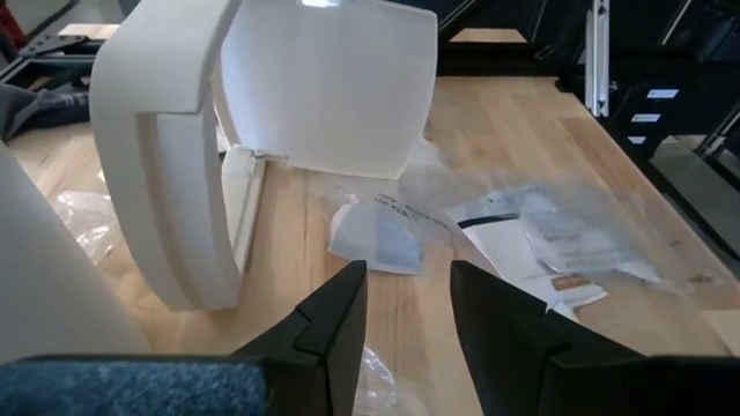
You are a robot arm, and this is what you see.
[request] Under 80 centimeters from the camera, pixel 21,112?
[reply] Yes
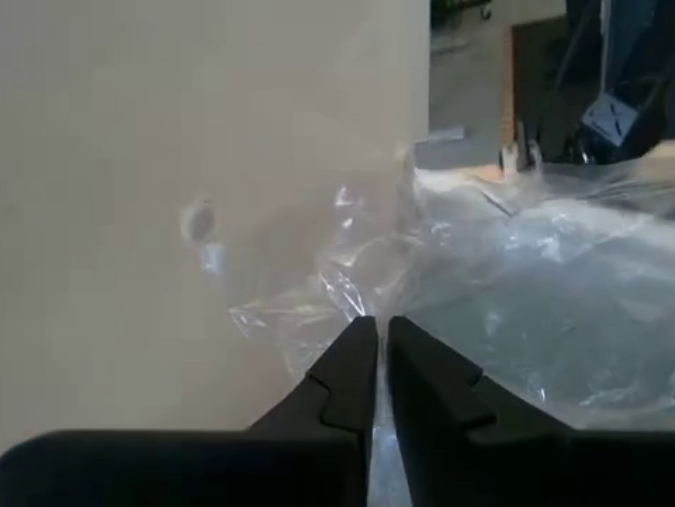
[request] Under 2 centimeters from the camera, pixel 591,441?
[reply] No
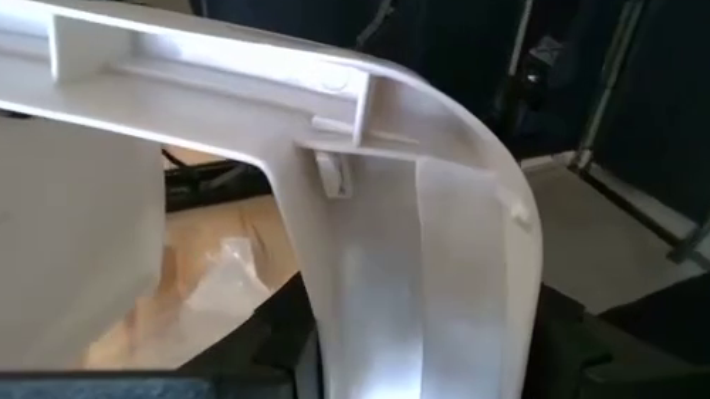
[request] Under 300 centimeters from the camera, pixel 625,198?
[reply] Yes
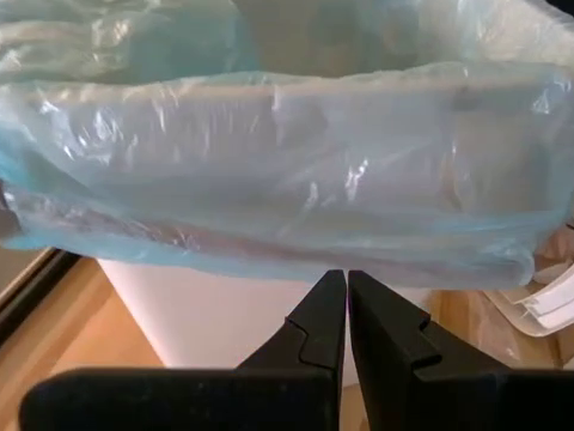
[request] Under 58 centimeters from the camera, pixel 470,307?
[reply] Yes
